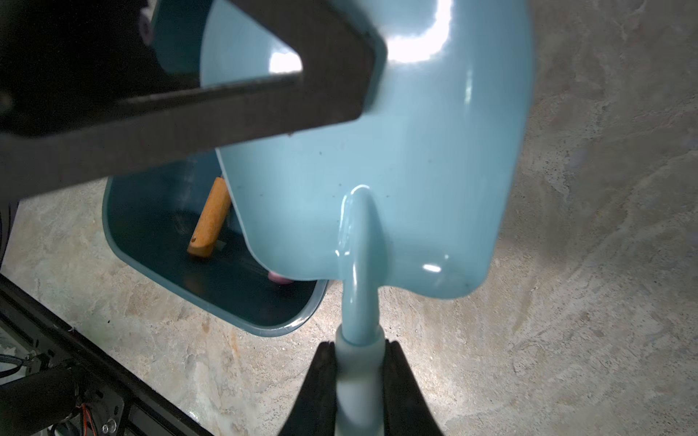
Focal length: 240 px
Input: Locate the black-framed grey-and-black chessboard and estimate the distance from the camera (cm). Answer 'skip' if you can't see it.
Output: skip
Input: The spot at pixel (270, 158) is how far from the camera? [cm] Round it.
Output: Close to 8 centimeters.
Input: Point to the teal box, then give the depth in cm. Answer 'skip' if you can't see it.
Output: (159, 226), 27 centimeters
Input: Point to a light blue shovel. Answer 'skip' if you can't see it.
Output: (377, 169)
Input: For this image, determine the depth of the spot at pixel (421, 62). [cm] Round it.
Output: Looks like 6 centimeters.
